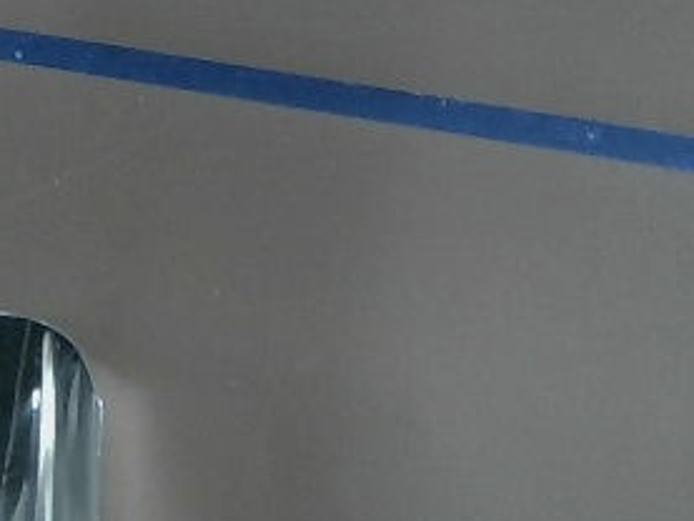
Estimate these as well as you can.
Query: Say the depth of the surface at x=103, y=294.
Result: About 34.4 centimeters.
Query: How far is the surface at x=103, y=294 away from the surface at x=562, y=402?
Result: About 13.7 centimeters.
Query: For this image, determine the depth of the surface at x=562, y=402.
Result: About 34.5 centimeters.
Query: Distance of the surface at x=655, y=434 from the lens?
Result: About 34.6 centimeters.
